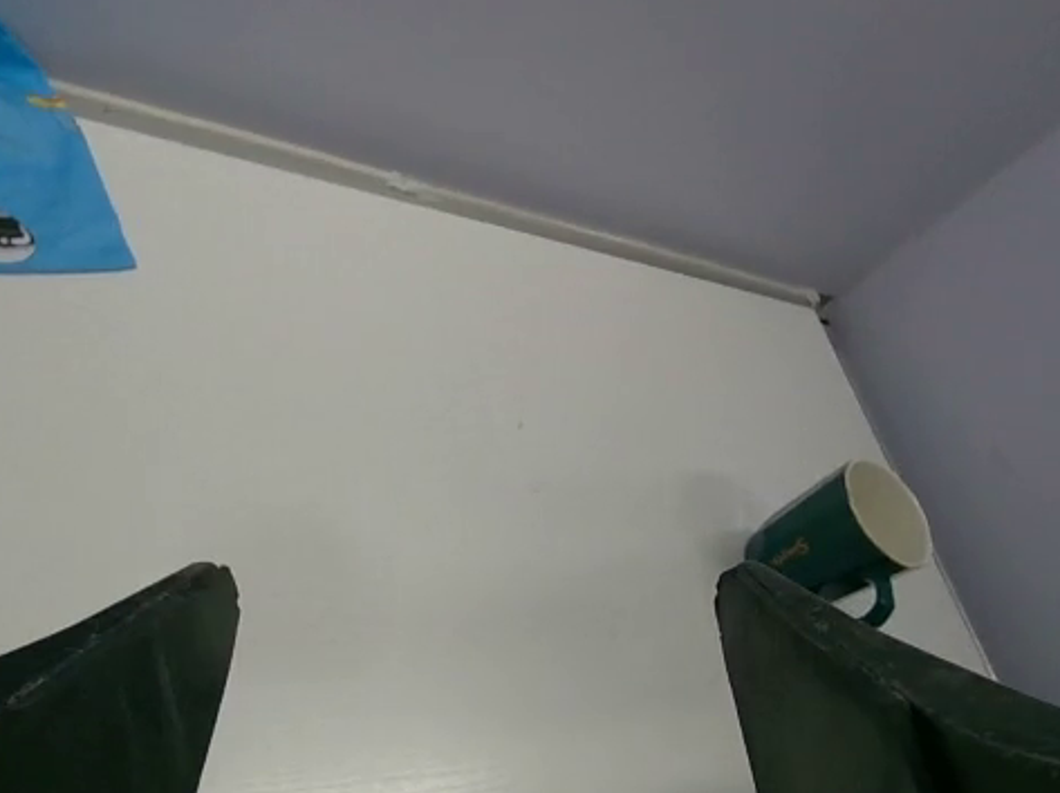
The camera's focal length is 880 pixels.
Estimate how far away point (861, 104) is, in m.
0.73
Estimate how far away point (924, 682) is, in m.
0.09
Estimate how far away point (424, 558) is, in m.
0.51
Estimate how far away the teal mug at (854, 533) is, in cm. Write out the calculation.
True size ≈ 9.0 cm
Edge pixels: (794, 501), (915, 566)
Apparent size = √((915 - 794)² + (566 - 501)²) = 137 px
Depth = focal length × true size / apparent size = 880 × 9.0 / 137 = 57.8 cm
